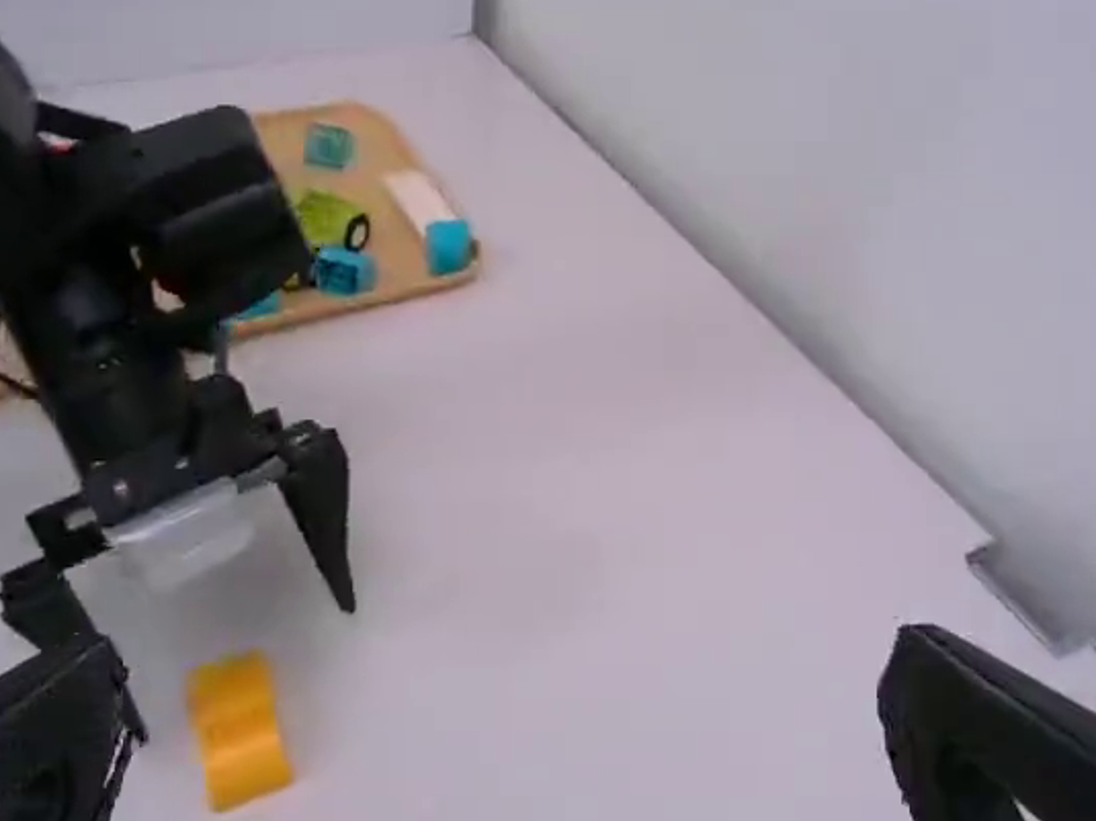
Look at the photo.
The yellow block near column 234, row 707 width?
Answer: 1.2 inches.
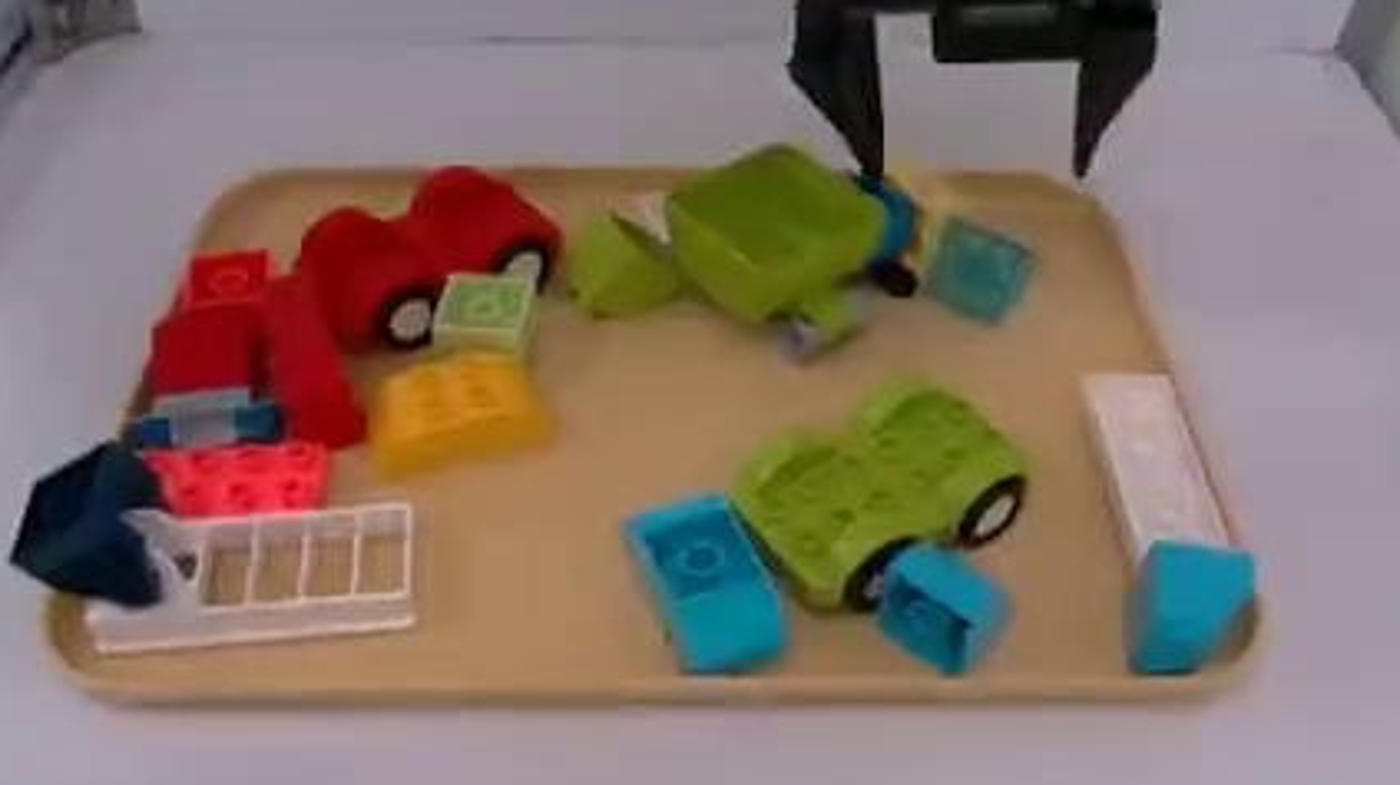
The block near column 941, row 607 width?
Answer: 1.5 inches.
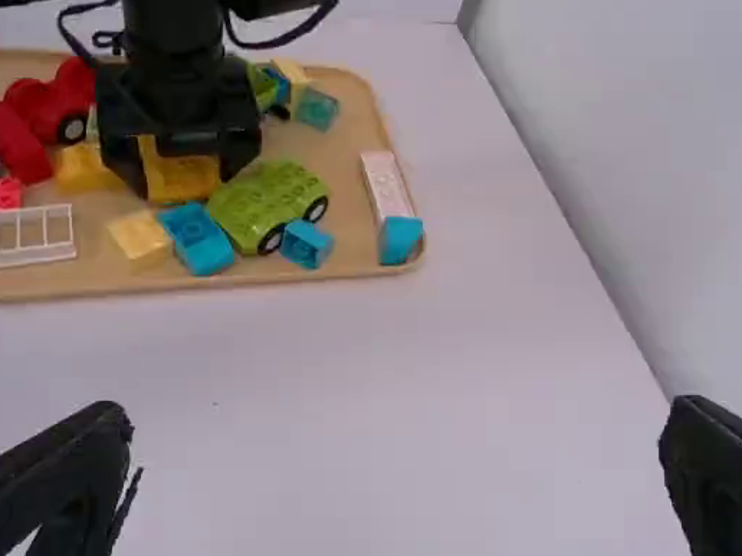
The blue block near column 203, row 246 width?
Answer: 1.3 inches.
